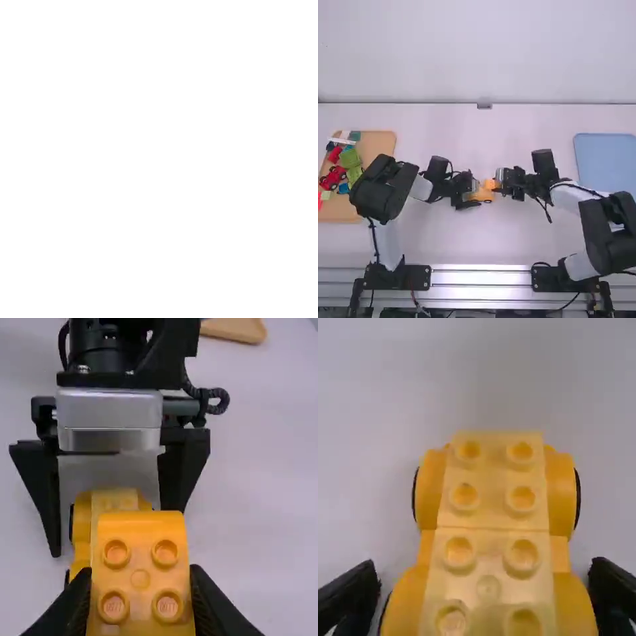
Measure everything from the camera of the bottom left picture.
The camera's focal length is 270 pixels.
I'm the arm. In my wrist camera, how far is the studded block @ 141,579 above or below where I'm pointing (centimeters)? up: 0.6
